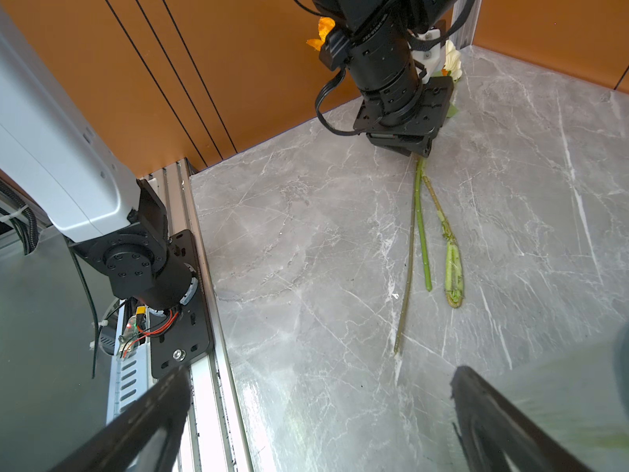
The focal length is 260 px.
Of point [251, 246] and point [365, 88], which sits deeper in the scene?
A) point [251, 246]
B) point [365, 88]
A
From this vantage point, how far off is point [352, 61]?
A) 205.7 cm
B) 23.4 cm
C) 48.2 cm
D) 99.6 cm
B
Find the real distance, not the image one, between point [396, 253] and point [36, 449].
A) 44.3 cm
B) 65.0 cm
A
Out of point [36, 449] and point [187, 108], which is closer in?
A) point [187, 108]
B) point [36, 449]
B
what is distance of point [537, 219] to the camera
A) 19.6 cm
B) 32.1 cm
B
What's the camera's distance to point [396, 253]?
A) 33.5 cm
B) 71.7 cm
A
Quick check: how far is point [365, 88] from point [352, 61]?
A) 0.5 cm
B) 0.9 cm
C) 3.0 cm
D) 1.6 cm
C
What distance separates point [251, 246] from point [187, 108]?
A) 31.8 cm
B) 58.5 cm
A
